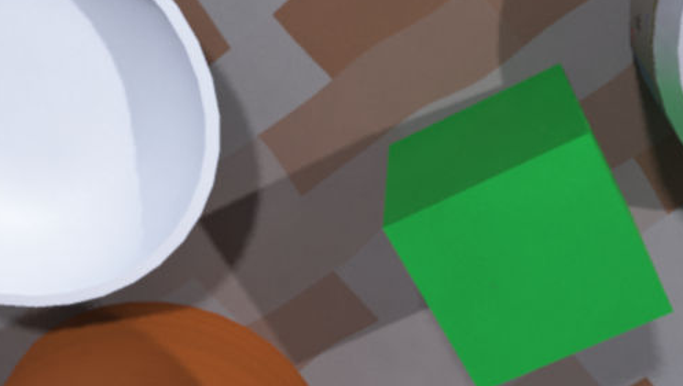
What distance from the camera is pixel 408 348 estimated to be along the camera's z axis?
0.275m

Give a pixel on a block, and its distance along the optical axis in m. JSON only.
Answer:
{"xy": [518, 231], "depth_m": 0.207}

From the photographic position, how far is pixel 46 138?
0.827 feet

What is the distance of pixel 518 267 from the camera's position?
8.29 inches

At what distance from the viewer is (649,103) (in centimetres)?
24.1

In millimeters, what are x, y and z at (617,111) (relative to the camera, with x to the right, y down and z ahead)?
(67, -20, 243)

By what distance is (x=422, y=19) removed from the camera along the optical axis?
0.778 ft

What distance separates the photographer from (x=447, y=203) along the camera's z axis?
20.6 centimetres

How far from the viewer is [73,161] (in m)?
0.254

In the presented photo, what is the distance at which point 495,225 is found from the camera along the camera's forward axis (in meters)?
0.207

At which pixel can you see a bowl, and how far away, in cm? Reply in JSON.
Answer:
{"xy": [14, 100], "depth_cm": 24.9}
